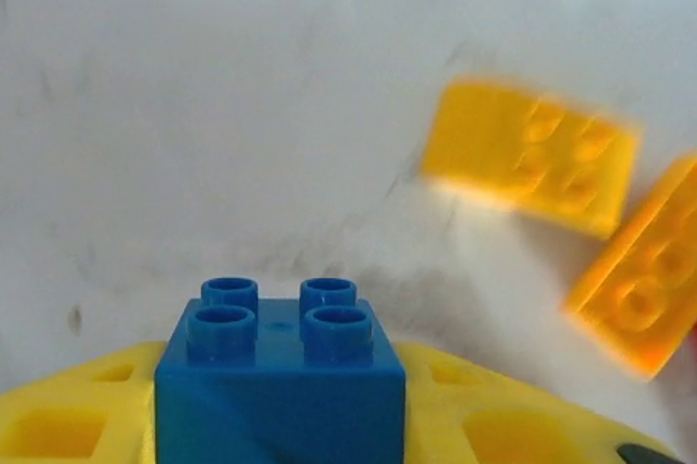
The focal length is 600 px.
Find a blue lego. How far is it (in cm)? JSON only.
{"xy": [280, 400], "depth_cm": 7.7}
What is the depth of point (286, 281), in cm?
18.5
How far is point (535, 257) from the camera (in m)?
0.191
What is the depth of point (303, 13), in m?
0.190
